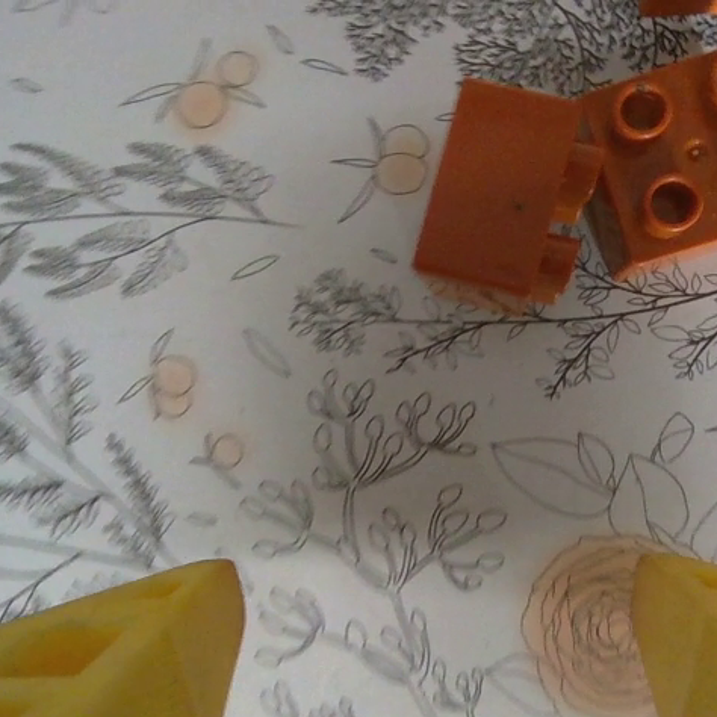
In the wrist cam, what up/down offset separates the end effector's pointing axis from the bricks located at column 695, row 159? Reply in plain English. In tool coordinates, the vertical delta from the gripper's pointing axis to the bricks located at column 695, row 159 is 6.1 cm up.
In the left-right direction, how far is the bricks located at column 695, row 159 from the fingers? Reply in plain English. The off-center distance of the bricks located at column 695, row 159 from the gripper centerline is 4.3 cm right.
